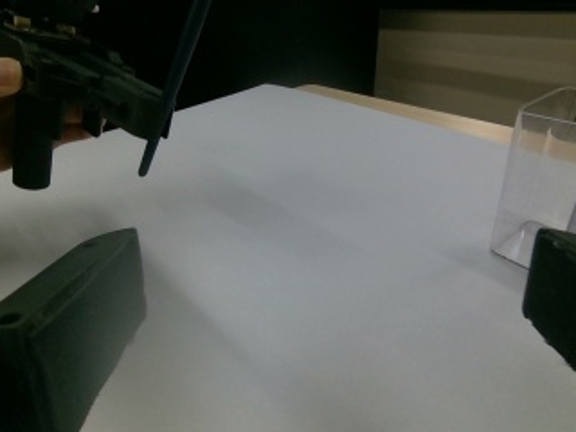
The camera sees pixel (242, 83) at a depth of 1080 millimeters.
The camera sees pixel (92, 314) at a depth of 64 millimeters.
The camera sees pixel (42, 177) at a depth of 278 millimeters.
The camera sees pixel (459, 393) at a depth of 184 millimeters.
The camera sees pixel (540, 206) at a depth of 226 millimeters.
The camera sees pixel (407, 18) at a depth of 1615 millimeters.
